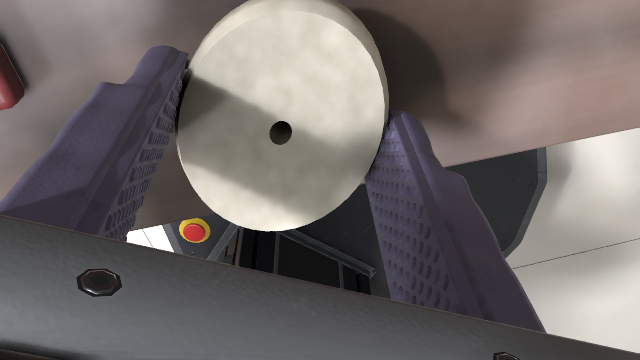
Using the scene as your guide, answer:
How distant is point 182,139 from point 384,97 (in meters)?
0.06

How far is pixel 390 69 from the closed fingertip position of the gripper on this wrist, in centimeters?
4.8

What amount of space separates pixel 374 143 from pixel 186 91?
5.5 cm

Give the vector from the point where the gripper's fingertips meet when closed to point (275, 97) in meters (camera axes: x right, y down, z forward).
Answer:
(0.000, -0.003, -0.017)

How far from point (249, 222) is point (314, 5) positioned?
7.1cm

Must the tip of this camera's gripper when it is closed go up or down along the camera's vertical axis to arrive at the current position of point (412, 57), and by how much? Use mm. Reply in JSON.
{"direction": "up", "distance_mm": 23}

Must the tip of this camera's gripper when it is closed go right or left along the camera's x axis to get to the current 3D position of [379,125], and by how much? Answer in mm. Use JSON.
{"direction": "right", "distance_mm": 29}

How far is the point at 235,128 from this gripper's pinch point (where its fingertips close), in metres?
0.02

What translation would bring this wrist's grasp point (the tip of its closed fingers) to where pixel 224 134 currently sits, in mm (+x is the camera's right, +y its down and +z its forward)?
(-16, 6, -11)

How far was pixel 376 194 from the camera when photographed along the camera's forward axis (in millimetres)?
171

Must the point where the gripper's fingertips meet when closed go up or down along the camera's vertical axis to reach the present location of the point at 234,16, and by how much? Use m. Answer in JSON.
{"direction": "up", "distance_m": 0.024}

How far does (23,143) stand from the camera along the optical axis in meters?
0.22

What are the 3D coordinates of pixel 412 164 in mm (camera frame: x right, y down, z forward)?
(23, -4, 151)

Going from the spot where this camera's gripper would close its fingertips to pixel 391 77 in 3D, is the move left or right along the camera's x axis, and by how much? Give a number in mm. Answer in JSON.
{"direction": "right", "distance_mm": 37}

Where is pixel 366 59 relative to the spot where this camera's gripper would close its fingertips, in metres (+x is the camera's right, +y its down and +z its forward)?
(0.024, -0.013, -0.023)

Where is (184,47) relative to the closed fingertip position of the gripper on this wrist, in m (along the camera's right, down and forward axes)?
(-0.034, -0.025, 0.019)

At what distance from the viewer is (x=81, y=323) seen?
6.1cm

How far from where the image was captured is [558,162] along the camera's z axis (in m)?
1.17

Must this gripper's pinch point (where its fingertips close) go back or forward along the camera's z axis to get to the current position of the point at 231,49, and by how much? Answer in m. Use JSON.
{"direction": "back", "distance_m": 0.025}

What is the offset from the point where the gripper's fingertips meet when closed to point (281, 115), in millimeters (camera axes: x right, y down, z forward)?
(1, 1, -14)
